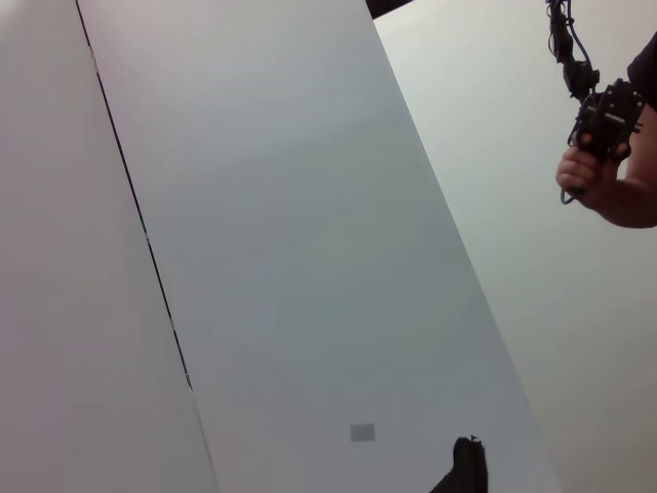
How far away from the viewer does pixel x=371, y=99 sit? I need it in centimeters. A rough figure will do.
Roughly 85 centimeters.

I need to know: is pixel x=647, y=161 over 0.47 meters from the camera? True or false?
true

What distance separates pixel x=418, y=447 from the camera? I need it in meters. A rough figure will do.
I'd say 0.76 meters.

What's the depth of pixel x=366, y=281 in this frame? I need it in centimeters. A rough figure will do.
Approximately 81 centimeters.

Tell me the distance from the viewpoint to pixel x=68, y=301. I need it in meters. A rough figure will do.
I'd estimate 0.67 meters.

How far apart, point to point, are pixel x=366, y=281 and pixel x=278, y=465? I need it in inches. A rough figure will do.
It's about 10 inches.

